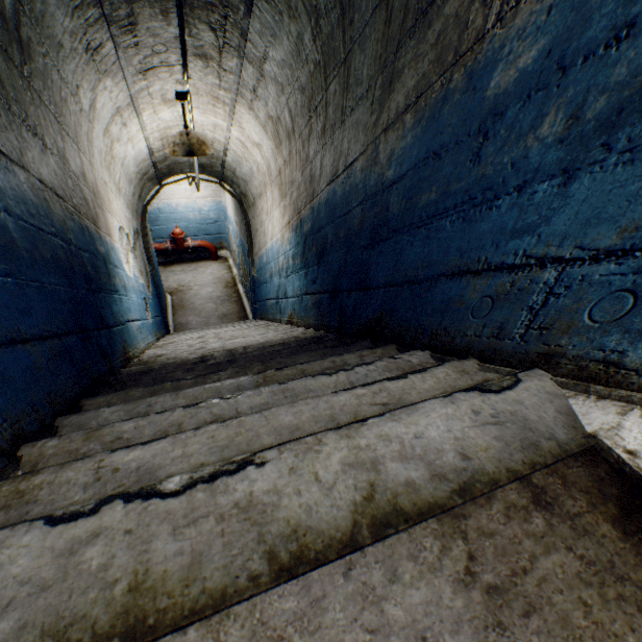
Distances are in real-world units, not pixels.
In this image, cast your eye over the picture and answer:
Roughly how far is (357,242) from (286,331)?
5.56ft

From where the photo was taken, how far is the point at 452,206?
138 centimetres

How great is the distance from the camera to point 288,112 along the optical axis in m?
2.78

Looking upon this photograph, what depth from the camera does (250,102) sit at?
302cm

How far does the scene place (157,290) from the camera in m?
5.68

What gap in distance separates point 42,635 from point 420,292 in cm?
162

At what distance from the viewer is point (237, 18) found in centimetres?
222

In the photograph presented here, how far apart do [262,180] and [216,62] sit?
1551mm

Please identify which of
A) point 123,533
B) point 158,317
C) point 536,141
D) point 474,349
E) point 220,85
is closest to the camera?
point 123,533

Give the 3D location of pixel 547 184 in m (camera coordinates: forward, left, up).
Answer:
(1.01, -0.69, 0.41)

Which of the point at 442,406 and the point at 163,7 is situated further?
the point at 163,7

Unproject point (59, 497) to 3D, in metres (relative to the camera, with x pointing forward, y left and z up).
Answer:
(0.87, 0.68, -0.46)

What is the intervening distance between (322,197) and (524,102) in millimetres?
1733

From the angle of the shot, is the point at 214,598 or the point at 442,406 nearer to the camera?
the point at 214,598

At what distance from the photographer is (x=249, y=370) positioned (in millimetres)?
1976

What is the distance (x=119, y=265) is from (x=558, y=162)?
3456mm

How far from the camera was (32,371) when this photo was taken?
1.31 meters

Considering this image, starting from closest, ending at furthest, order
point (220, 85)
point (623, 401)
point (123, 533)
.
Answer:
point (123, 533), point (623, 401), point (220, 85)

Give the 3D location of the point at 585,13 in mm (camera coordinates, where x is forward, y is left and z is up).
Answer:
(848, -679, 792)

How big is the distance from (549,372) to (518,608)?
716 mm

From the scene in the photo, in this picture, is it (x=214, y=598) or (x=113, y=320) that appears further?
(x=113, y=320)

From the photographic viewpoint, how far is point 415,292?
172 centimetres

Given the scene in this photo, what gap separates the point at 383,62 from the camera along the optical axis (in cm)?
163
